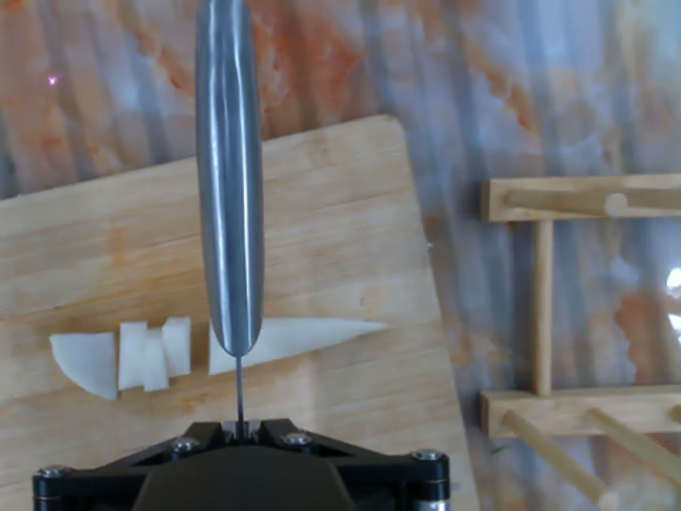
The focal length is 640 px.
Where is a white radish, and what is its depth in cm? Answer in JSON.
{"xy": [81, 349], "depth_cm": 32.4}
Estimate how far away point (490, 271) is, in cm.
34.5
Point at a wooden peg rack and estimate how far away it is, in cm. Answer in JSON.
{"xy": [620, 412], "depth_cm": 33.8}
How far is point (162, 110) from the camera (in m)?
0.34
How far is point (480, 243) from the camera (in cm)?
34.4
